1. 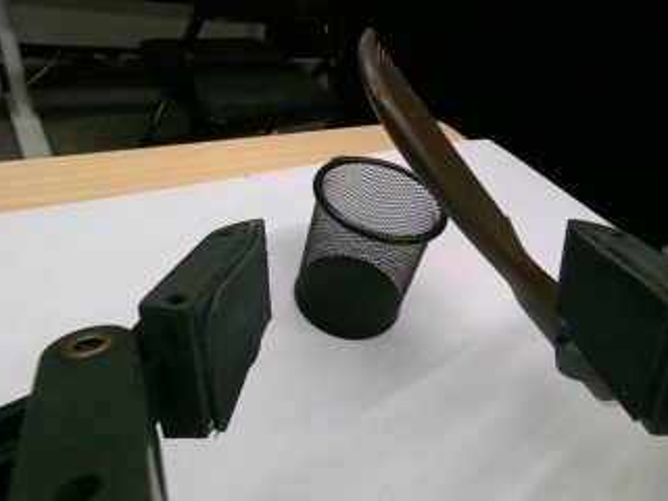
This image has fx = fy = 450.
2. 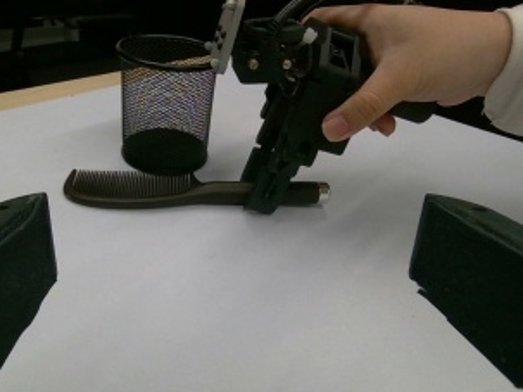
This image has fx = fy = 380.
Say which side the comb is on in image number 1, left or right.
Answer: right
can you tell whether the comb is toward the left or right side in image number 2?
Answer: left
